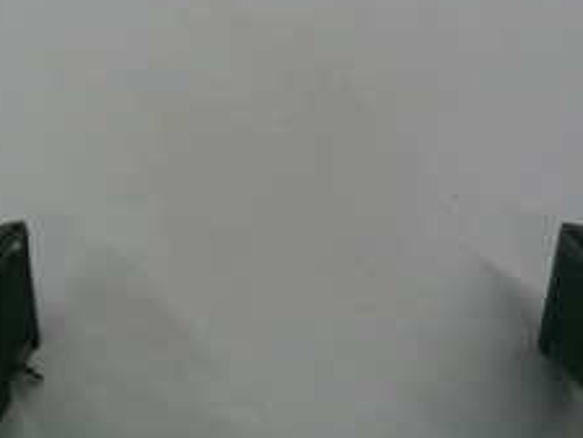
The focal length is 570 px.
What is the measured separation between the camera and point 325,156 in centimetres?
12.4

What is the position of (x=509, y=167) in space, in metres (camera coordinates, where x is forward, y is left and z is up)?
(0.127, -0.047, 0.011)

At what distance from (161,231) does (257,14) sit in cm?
6.3

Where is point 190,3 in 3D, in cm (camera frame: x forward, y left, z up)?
(13.9, 2.6, 5.4)

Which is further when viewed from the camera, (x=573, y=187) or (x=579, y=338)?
(x=573, y=187)

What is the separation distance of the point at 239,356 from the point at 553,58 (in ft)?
0.341

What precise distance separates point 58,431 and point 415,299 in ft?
0.230

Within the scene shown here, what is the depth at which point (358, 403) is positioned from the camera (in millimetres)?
103

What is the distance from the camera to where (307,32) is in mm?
138

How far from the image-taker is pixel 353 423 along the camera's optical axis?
0.331 ft

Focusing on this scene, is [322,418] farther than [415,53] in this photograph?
No

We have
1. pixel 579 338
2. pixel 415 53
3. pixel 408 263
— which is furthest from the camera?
pixel 415 53

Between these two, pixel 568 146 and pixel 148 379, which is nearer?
pixel 148 379

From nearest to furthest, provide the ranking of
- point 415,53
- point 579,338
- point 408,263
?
point 579,338, point 408,263, point 415,53

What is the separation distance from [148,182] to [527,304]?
3.13 inches

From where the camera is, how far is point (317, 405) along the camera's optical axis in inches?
4.00

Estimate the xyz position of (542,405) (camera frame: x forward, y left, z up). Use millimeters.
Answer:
(106, -45, -34)

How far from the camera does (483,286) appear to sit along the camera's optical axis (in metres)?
0.115

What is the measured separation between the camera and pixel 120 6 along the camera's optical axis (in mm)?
137

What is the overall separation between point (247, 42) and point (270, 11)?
12 millimetres

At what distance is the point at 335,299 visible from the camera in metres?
0.110

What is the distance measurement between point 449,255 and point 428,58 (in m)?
0.051

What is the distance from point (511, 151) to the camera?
0.423 ft
